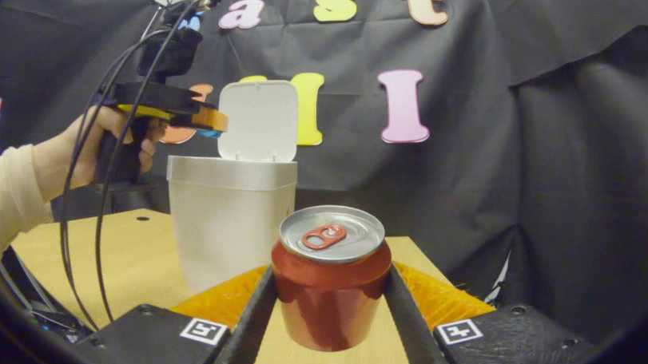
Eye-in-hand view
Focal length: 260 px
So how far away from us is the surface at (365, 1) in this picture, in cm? 83.2 cm
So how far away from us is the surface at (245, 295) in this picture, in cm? 10.6 cm
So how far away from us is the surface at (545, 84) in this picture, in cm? 52.1 cm
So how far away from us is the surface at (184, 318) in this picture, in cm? 7.0 cm
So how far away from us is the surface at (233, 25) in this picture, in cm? 93.4 cm
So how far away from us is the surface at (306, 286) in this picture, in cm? 11.0 cm
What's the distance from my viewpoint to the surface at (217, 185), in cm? 36.6 cm
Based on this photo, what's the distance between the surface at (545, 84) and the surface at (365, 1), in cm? 82.6 cm
